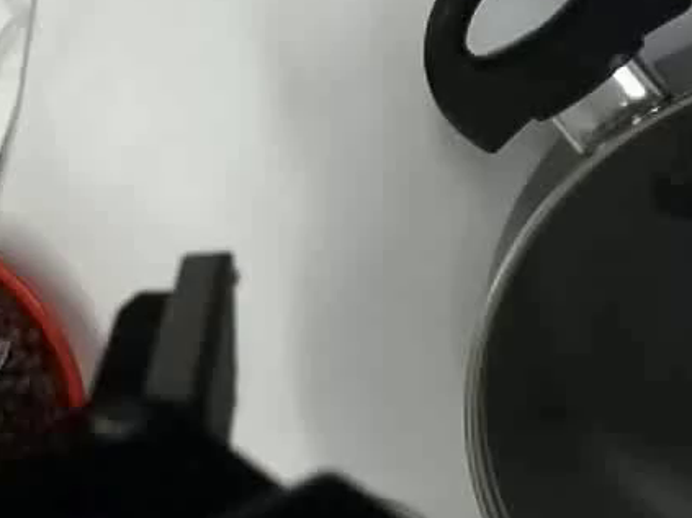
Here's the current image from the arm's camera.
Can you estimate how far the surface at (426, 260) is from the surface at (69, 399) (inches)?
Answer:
6.7 in
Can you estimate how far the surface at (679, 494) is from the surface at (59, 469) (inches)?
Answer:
16.2 in
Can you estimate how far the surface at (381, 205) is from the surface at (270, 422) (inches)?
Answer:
4.6 in
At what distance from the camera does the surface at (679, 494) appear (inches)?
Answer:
19.2 in
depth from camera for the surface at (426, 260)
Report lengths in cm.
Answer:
50.5 cm
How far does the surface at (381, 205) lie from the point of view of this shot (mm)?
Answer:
500 mm
